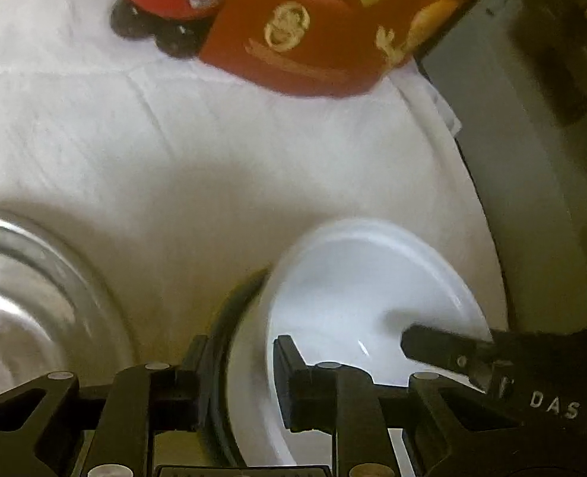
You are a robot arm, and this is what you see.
> How far is the white bowl near (364, 286) away from the surface at (328, 199)? Tell me briefly.
Roughly 16.8 centimetres.
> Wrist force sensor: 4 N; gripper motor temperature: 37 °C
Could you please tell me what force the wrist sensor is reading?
4 N
> Is the white bowl near (364, 286) nearer the camera than the surface at (216, 86) is? Return a boolean.
True
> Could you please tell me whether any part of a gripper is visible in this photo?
Yes, it is.
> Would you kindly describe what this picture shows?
A black gripper is at a white bowl over a pale cloth, with a shiny round dish on the left and a reddish-orange item with yellow markings at the top.
